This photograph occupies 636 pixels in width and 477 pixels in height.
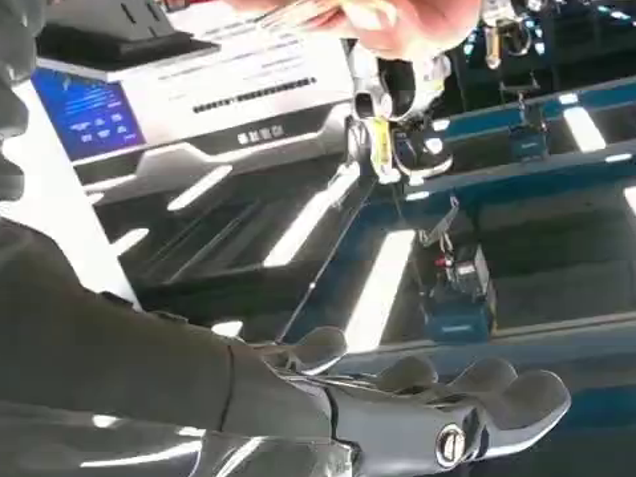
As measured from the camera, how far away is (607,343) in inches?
93.23

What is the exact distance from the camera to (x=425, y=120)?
2.264 metres

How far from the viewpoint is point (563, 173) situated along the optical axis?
4.338 metres

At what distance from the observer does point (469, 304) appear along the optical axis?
2.382 meters

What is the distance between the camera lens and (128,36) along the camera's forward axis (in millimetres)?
1322

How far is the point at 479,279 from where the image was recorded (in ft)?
7.705
